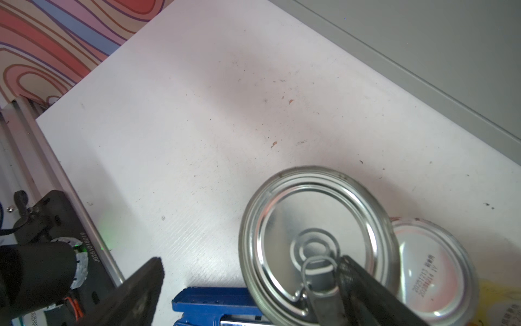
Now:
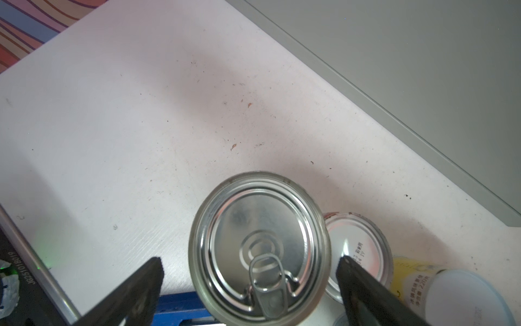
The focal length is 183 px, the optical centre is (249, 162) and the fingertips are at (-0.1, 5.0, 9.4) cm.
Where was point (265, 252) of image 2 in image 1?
[319, 253]
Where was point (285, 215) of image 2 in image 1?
[342, 214]
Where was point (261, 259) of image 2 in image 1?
[315, 260]
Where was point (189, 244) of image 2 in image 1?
[239, 238]
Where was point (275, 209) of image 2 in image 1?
[330, 207]
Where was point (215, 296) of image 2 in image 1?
[266, 296]
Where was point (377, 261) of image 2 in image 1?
[455, 280]
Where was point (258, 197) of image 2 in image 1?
[310, 193]
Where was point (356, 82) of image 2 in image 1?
[417, 71]
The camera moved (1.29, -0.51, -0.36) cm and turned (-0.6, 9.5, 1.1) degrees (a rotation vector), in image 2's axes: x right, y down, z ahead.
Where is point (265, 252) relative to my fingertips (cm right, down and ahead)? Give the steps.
Match in image 1: (319, 253)
Lens distortion: small
Without the rotation = (319, 253) rotated by (0.6, -9.5, -1.1) degrees = (287, 245)
Parallax in x = 287 - 265 = 22 px
Pixels from centre = 287 - 249 = 38 px
Depth = (focal length × move right - pixels from centre × move ahead) / parallax = (183 × 1.29 - 38 × (-0.36)) / 22 = (236.07 - (-13.68)) / 22 = 249.75 / 22 = 11.4 cm
Right of the camera ≈ 1.0 cm
Down from the camera ≈ 5.2 cm
From the fingertips = (right, down, depth) - fingertips = (1.0, 5.2, 11.4) - (-0.1, 5.0, 9.4) = (1.1, 0.2, 2.0) cm
If I closed now, would that point be between the fingertips? no
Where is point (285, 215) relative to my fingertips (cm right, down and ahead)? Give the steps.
Match in image 1: (342, 214)
Lens distortion: small
Without the rotation = (342, 214) rotated by (0.6, -9.5, -1.1) degrees = (307, 207)
Parallax in x = 307 - 285 = 22 px
Pixels from centre = 307 - 249 = 58 px
Depth = (focal length × move right - pixels from centre × move ahead) / parallax = (183 × 1.29 - 58 × (-0.36)) / 22 = (236.07 - (-20.88)) / 22 = 256.95 / 22 = 11.7 cm
Right of the camera ≈ 2.3 cm
Down from the camera ≈ 3.2 cm
From the fingertips = (right, down, depth) - fingertips = (2.3, 3.2, 11.7) - (-0.1, 5.0, 9.4) = (2.4, -1.8, 2.3) cm
If I closed now, would that point be between the fingertips? no
